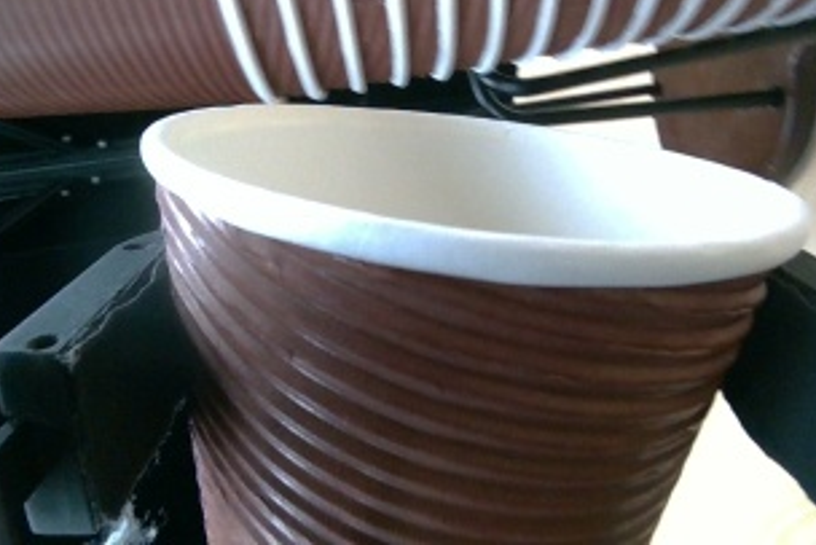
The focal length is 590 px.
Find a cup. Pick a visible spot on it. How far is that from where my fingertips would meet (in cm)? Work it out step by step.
Where the fingertips would meet: at (444, 256), depth: about 11.2 cm
Cup: at (463, 344), depth: about 5.5 cm
Forward = object depth - fingertip depth = 5.5 - 11.2 = -5.7 cm
Right of the fingertips: about -0.3 cm
Down from the fingertips: about 0.5 cm
Straight-line distance = sqrt(forward^2 + right^2 + down^2) = sqrt((-5.7)^2 + (-0.3)^2 + 0.5^2) = 5.7 cm
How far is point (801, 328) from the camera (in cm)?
7.1
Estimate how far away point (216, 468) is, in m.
0.075
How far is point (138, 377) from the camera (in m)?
0.074
